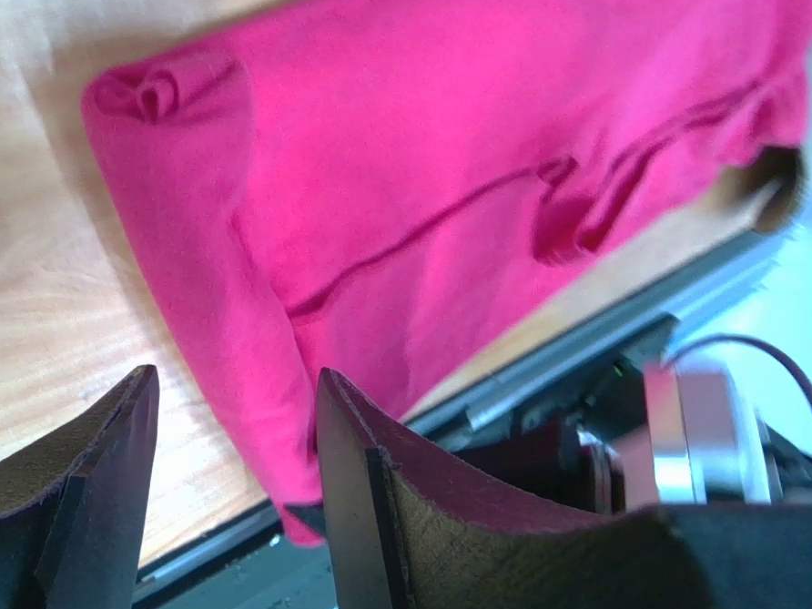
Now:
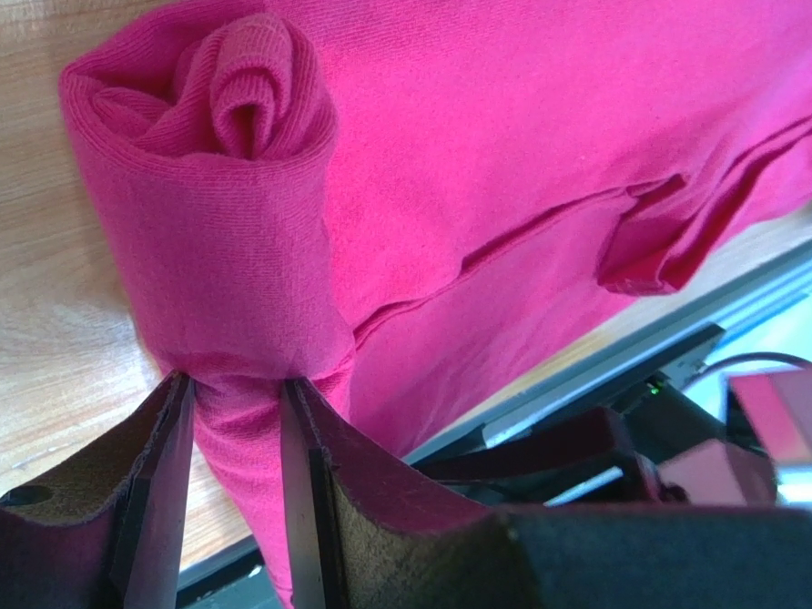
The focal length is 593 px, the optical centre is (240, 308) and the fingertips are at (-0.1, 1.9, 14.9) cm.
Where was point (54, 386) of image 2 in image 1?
[111, 323]
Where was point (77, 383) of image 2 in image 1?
[125, 323]
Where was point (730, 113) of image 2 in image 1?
[600, 107]
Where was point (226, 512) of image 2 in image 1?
[242, 469]
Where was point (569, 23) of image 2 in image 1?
[451, 44]
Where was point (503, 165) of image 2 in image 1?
[430, 152]
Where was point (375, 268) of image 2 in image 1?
[336, 233]
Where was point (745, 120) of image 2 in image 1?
[616, 113]
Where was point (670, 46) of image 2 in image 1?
[539, 59]
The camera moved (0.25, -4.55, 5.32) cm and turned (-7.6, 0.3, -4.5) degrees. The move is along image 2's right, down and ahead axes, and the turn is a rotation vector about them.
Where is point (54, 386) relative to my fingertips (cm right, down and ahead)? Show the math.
Match in image 1: (111, 323)
Lens distortion: small
With the camera's turn undone = (111, 323) rotated by (7.6, -0.3, 4.5) degrees = (109, 234)
Parallax in y = 234 - 386 = -152 px
Pixels from centre = 234 - 308 = -74 px
Depth = (focal length * move down - pixels from centre * move ahead) / parallax = (593 * (-4.55) - (-74) * 5.32) / (-152) = (-2698.15 - (-393.68)) / (-152) = -2304.47 / (-152) = 15.2 cm
Right of the camera = (x - centre x) * depth / focal length = (54 - 240) * 15.2 / 593 = -4.8 cm
Down from the camera = (y - centre y) * depth / focal length = (386 - 308) * 15.2 / 593 = 2.0 cm
Offset = (right, down, depth) - fingertips = (-4.8, 2.0, 15.2) - (-0.1, 1.9, 14.9) = (-4.7, 0.1, 0.3) cm
Is that point where the fingertips would close? maybe
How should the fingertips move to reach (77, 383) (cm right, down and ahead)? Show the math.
Match in image 1: (125, 323)
Lens distortion: small
With the camera's turn undone = (125, 323) rotated by (7.6, -0.3, 4.5) degrees = (123, 235)
Parallax in y = 235 - 383 = -148 px
Pixels from centre = 235 - 308 = -73 px
Depth = (focal length * move down - pixels from centre * move ahead) / parallax = (593 * (-4.55) - (-73) * 5.32) / (-148) = (-2698.15 - (-388.36)) / (-148) = -2309.79 / (-148) = 15.6 cm
Right of the camera = (x - centre x) * depth / focal length = (77 - 240) * 15.6 / 593 = -4.3 cm
Down from the camera = (y - centre y) * depth / focal length = (383 - 308) * 15.6 / 593 = 2.0 cm
Offset = (right, down, depth) - fingertips = (-4.3, 2.0, 15.6) - (-0.1, 1.9, 14.9) = (-4.2, 0.1, 0.7) cm
Is that point where the fingertips would close? maybe
